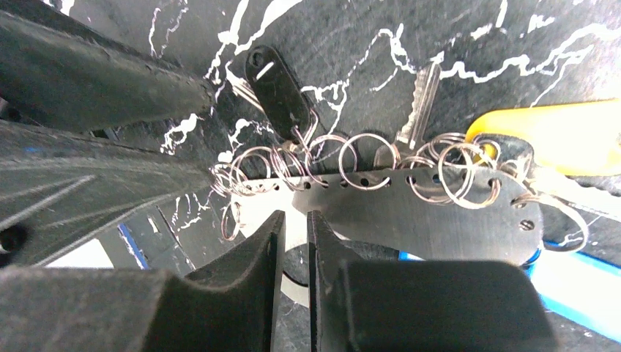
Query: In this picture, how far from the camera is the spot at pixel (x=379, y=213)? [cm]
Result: About 13.8cm
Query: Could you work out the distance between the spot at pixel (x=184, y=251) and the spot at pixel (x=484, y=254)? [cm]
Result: About 20.1cm
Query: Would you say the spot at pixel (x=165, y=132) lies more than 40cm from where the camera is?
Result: No
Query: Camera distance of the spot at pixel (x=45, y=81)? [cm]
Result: About 11.2cm
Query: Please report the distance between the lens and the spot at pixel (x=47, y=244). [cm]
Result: About 11.1cm
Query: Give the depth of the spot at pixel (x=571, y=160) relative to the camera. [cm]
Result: About 9.9cm
